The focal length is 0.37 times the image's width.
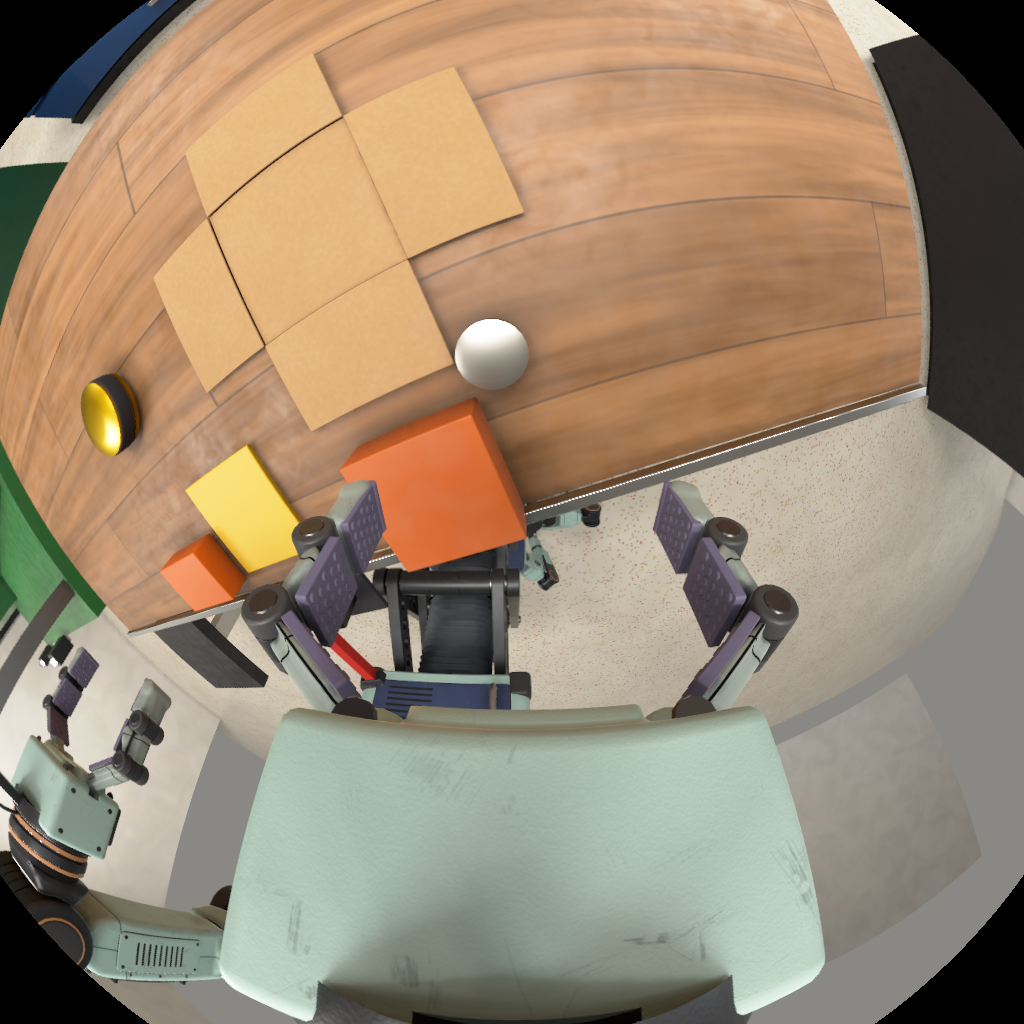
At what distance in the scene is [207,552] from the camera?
397mm

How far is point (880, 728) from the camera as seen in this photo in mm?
2930

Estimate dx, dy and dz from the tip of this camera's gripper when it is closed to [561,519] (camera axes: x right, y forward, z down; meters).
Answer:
(0.145, 0.988, 0.026)

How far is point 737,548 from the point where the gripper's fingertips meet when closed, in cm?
7.8

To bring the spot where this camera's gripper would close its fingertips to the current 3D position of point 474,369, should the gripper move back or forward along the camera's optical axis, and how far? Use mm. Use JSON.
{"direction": "forward", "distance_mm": 153}

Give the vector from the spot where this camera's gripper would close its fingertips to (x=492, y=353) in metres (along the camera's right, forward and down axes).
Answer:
(-0.019, 0.146, -0.124)

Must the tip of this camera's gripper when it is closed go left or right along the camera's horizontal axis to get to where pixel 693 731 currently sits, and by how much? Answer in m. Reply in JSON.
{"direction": "right", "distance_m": 0.023}

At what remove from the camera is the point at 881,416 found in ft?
3.709

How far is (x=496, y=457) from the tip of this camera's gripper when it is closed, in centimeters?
19.3

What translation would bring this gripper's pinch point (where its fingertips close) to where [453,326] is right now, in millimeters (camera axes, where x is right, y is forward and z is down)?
(-52, 148, -152)

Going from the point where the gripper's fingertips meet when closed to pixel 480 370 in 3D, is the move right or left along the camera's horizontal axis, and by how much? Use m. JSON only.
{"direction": "left", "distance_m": 0.029}

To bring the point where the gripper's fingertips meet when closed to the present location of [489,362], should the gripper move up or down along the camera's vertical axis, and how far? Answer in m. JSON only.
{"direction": "up", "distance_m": 0.118}

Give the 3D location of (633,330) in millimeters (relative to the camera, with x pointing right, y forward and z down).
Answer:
(105, 289, -156)

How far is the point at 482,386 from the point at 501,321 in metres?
0.057

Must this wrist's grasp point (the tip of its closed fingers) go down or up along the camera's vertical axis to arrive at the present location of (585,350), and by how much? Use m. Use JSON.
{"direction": "up", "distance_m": 0.135}

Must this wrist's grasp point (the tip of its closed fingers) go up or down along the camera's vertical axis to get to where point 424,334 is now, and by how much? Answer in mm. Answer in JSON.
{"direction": "up", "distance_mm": 145}

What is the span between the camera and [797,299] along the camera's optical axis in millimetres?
254

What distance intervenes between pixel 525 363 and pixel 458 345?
5.6 centimetres

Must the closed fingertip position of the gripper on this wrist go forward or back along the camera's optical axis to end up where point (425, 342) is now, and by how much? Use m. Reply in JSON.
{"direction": "forward", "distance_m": 0.150}

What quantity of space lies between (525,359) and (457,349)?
0.056m
